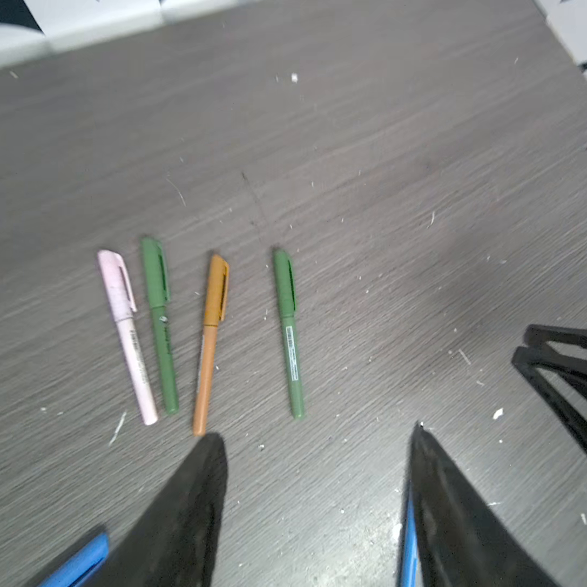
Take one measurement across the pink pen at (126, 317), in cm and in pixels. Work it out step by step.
Actual size ≈ 13.8 cm
Edges: (108, 250), (154, 422)
Size in the image = √((154 - 108)² + (422 - 250)²) = 178 px
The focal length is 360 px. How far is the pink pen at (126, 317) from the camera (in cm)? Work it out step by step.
Distance = focal length × actual size / size in the image = 360 × 13.8 / 178 = 27.9 cm
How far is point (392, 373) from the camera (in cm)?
34.1
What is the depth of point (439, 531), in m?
0.065
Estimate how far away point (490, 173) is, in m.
0.428
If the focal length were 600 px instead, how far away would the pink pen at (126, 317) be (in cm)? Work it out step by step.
Distance = focal length × actual size / size in the image = 600 × 13.8 / 178 = 46.5 cm
